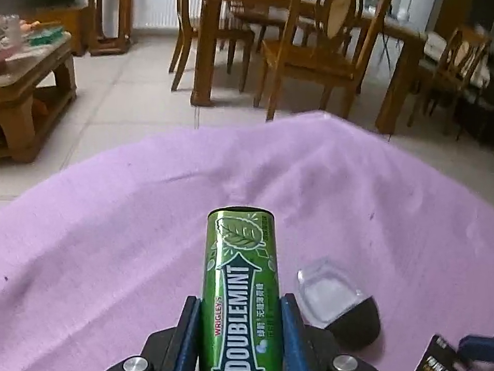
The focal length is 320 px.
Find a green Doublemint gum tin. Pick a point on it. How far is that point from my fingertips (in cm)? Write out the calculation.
Where the fingertips would meet: at (240, 312), depth ≈ 13.1 cm
Green Doublemint gum tin: at (241, 306), depth ≈ 11.2 cm
Ahead = object depth - fingertip depth = 11.2 - 13.1 = -1.9 cm
Right of the fingertips ≈ 0.0 cm
Down from the fingertips ≈ -0.7 cm
Distance = √(ahead² + right² + down²) = √((-1.9)² + 0.0² + (-0.7)²) = 2.0 cm
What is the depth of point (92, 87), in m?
1.979
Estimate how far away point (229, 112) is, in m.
1.892
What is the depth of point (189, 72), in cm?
222.8
